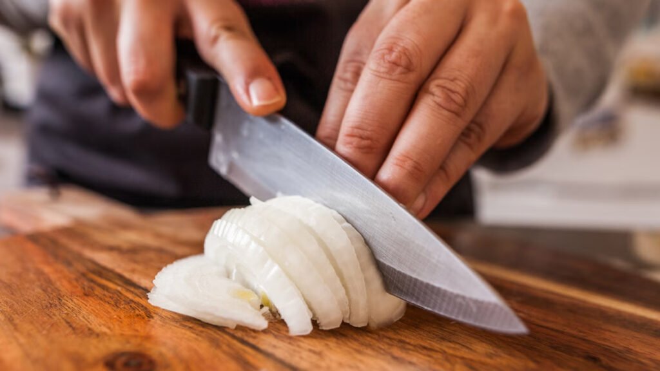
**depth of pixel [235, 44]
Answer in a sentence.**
Pixel [235, 44] is at a depth of 41.8 centimeters.

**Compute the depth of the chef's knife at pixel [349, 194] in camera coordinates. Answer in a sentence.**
The camera sees the chef's knife at pixel [349, 194] at a depth of 34.9 centimeters.

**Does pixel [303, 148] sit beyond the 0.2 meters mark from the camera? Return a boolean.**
true

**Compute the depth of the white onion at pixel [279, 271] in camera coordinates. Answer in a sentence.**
In this image, the depth of the white onion at pixel [279, 271] is roughly 32.3 centimeters.

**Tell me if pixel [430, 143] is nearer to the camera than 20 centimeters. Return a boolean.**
false

